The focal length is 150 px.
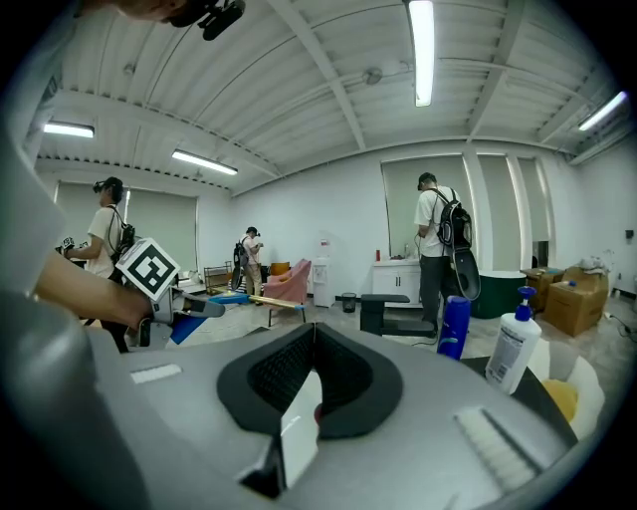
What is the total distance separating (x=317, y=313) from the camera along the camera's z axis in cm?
221.5

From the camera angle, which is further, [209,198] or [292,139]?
[209,198]

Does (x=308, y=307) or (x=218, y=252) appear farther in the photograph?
(x=218, y=252)

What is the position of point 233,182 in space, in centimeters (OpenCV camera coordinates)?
(-213.9, -175.8, 339.9)

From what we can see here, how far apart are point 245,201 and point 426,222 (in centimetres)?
403.6

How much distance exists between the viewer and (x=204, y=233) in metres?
3.274

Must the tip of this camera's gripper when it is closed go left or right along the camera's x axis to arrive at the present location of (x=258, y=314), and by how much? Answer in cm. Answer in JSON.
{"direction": "left", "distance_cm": 90.9}

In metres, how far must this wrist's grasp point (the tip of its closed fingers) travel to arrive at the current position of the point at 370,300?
0.220

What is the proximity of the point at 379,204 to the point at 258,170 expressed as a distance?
2.670 m

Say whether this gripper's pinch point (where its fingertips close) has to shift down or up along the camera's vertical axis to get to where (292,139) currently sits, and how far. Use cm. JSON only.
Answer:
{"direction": "up", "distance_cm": 186.8}

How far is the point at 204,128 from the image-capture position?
1474mm

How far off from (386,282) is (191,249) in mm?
4191

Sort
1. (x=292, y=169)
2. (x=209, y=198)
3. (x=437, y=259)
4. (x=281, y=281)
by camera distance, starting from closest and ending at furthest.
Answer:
(x=437, y=259) → (x=281, y=281) → (x=292, y=169) → (x=209, y=198)

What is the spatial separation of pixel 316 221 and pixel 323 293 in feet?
4.402

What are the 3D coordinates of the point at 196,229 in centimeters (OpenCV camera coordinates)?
(-295.4, -52.8, 311.9)

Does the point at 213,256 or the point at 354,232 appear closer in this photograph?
the point at 354,232

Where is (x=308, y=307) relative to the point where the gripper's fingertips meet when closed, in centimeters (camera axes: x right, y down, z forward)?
(-13.7, 89.9, 234.5)

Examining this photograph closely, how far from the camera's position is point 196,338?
1.365 meters

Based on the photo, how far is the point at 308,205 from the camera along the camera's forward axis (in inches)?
115.01

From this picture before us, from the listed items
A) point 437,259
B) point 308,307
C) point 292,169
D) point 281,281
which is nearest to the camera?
point 437,259

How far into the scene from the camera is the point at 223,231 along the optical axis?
3708 mm

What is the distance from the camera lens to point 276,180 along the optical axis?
3266 mm

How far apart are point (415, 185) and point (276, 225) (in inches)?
112.07

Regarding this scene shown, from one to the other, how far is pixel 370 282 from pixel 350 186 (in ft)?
5.616

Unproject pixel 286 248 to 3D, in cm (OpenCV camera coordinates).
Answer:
(-65.1, -5.4, 318.1)

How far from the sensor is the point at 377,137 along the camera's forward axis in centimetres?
204.0

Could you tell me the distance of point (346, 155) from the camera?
2.349 m
